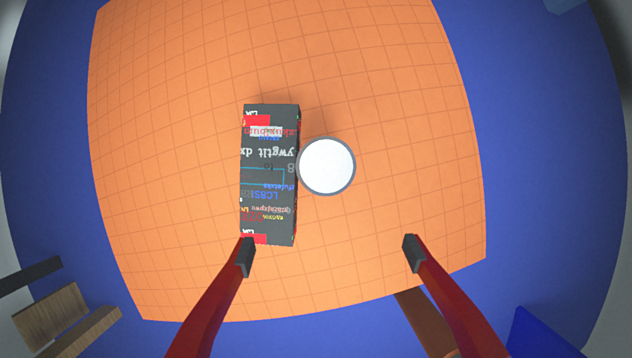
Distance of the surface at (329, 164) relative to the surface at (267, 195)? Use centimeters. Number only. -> 10.5
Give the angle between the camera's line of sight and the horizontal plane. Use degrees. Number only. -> 85
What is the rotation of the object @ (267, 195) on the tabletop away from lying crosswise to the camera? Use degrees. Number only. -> 87
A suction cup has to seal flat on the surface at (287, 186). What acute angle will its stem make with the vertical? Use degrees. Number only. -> 0
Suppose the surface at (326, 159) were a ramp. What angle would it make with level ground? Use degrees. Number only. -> 0
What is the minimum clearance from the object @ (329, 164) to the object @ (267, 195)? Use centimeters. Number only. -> 0.5
